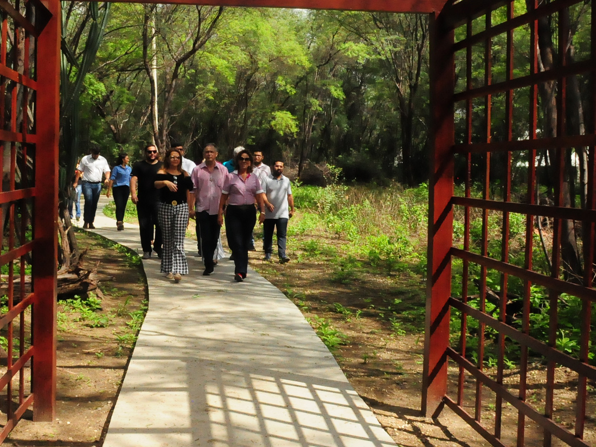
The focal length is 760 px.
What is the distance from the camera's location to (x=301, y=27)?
37.9m

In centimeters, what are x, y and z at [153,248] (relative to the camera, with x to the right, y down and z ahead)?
(-237, 41, 1234)

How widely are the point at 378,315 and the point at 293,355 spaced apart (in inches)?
103

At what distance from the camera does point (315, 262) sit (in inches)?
511

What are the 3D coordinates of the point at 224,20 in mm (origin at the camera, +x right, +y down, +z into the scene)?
(-2344, -6509, 23913)

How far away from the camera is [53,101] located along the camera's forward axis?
496 centimetres

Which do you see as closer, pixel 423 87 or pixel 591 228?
pixel 591 228

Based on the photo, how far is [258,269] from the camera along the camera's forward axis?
11.9 m

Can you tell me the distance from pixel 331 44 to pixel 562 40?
109 feet

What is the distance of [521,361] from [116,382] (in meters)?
3.21

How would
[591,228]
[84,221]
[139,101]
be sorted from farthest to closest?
[139,101], [84,221], [591,228]

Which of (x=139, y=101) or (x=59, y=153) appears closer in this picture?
(x=59, y=153)

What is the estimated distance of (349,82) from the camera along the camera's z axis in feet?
144

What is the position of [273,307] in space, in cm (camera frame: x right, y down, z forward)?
(-29, 95, 873)

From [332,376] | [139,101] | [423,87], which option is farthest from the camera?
[139,101]

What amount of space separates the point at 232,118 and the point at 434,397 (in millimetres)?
37011

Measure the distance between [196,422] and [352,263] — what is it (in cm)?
789

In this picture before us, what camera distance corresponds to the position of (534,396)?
20.5ft

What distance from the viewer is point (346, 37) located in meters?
33.5

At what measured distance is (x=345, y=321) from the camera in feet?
28.6

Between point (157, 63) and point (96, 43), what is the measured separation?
20.3m

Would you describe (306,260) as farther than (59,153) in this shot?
Yes

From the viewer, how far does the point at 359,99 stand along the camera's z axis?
1725 inches
